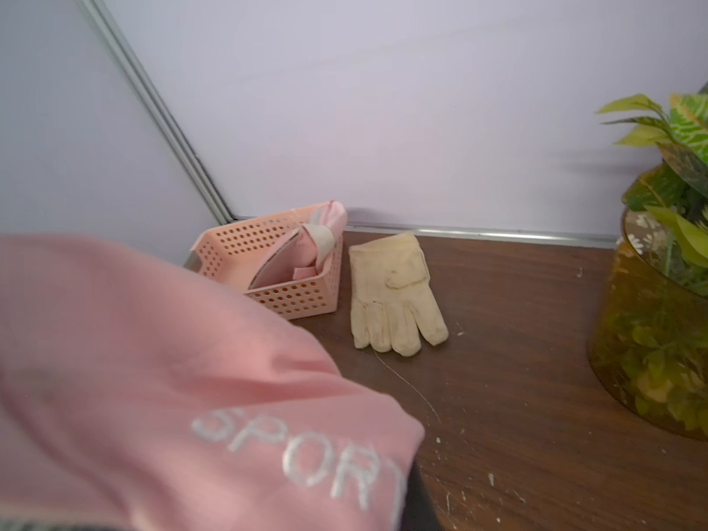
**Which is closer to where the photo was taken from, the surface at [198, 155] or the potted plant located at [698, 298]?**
the potted plant located at [698, 298]

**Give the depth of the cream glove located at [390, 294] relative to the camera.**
~18.9 inches

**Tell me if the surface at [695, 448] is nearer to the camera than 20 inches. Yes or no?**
yes

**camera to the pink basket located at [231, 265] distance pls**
~26.3 inches

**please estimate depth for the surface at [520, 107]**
~15.3 inches

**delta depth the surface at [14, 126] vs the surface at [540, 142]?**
~3.5 inches

